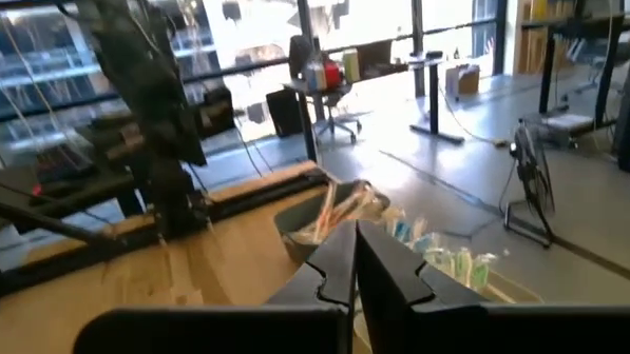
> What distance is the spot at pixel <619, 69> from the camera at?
Around 2.85 m
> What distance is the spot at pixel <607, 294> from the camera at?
Around 1.43 m
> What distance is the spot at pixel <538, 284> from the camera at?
Around 1.54 m
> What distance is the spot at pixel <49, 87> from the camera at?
Around 3.16 m
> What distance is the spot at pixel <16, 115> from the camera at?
Around 3.13 m
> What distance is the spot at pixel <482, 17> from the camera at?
Around 4.84 m
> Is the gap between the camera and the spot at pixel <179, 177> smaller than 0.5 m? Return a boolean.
False
